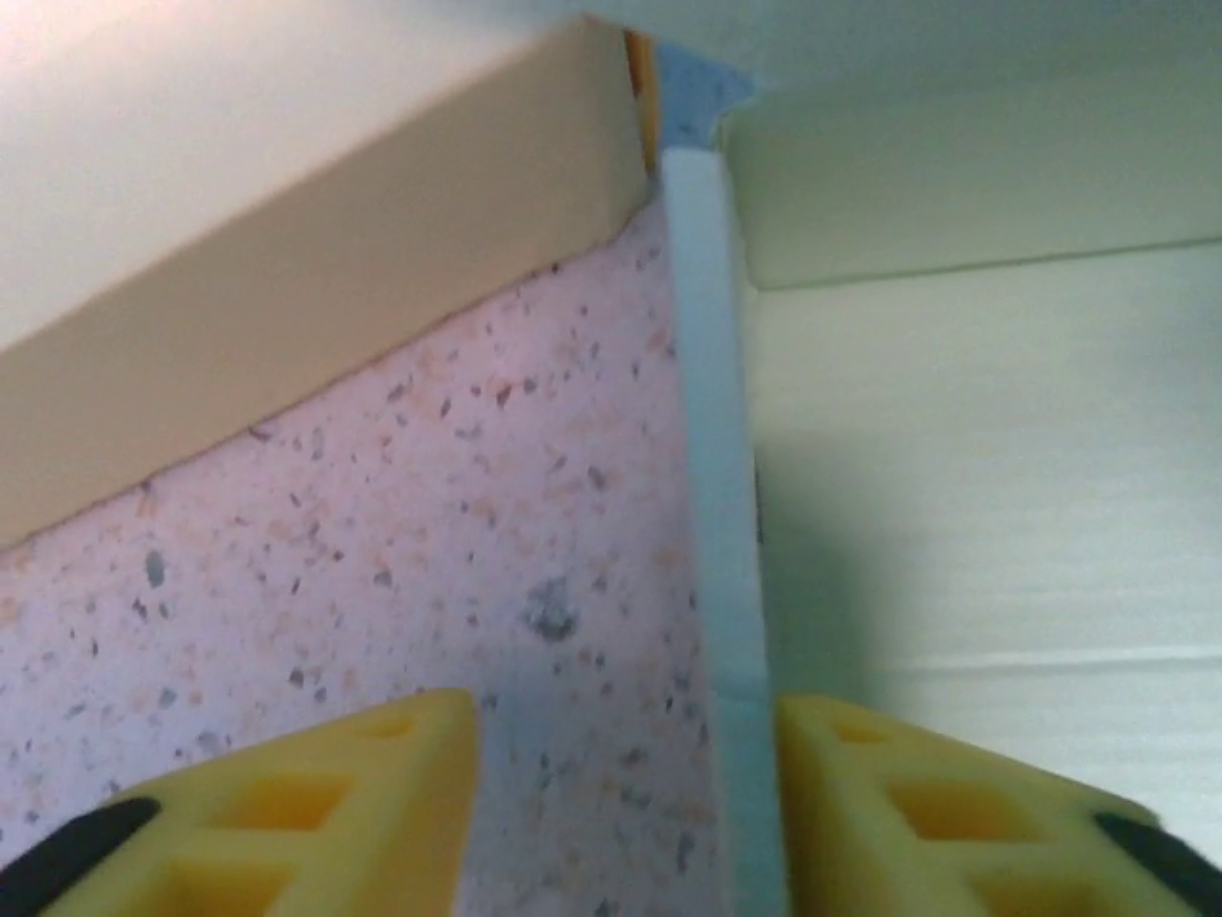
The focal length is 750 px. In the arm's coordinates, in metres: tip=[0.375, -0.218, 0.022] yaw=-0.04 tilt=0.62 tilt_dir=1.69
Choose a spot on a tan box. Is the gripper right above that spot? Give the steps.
Tan box: pixel (287, 325)
Where the gripper would land: (629, 714)
Offset right in the picture ~ -0.042 m
Offset up in the picture ~ 0.050 m
Picture right, in the arm's axes = (cos(yaw), sin(yaw)) = (cos(-0.04), sin(-0.04)) = (0.999, -0.040)
Picture up, in the arm's axes = (-sin(yaw), cos(yaw)) = (0.040, 0.999)
Move = offset right * picture right + offset up * picture up = -0.042 * (0.999, -0.040) + 0.050 * (0.040, 0.999) = (-0.040, 0.052) m
New position = tip + move = (0.375, -0.218) + (-0.040, 0.052) = (0.335, -0.166) m
Length of the move = sqrt((-0.040)**2 + 0.052**2) = 0.066 m
Lined up (within 0.02 m)? 0.066 >= 0.02, so no
